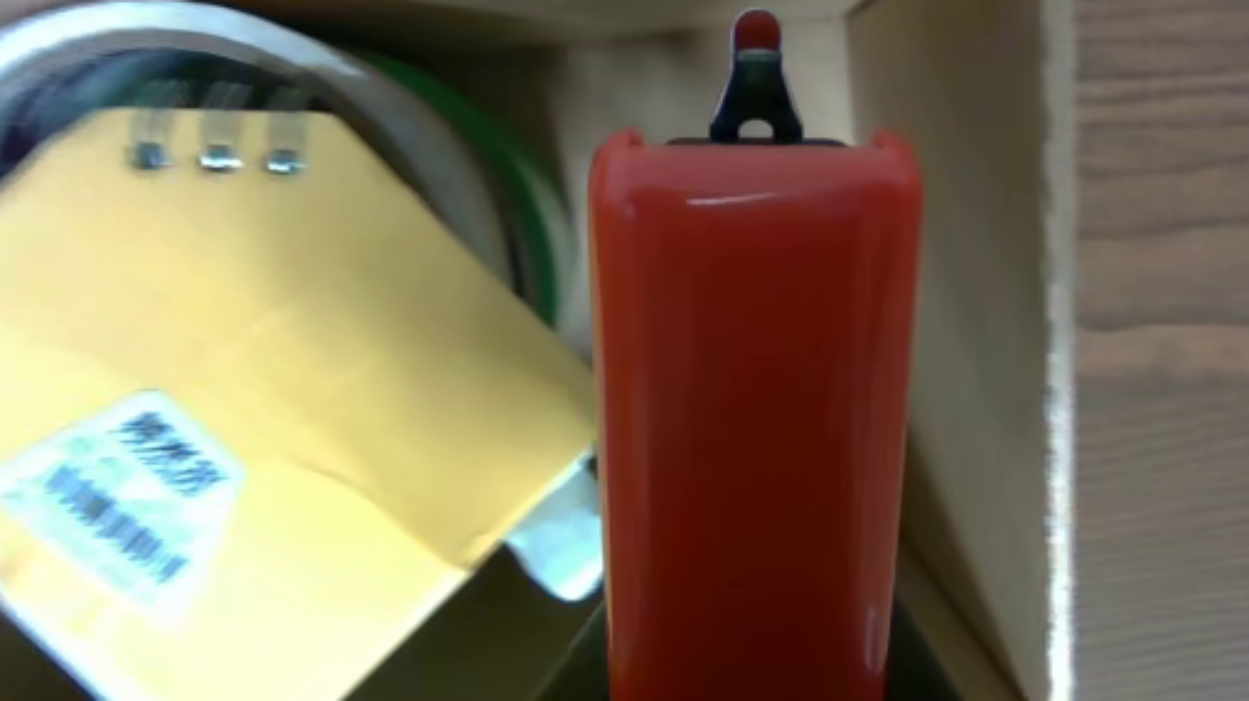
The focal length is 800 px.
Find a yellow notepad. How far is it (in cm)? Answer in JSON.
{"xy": [269, 409], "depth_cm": 10.7}
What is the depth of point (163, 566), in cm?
10.9
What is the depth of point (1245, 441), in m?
0.238
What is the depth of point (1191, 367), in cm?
23.0
